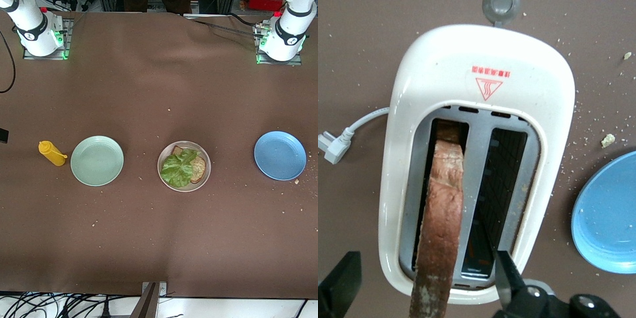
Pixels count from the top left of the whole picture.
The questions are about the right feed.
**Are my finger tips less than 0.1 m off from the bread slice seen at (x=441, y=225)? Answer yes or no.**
Yes.

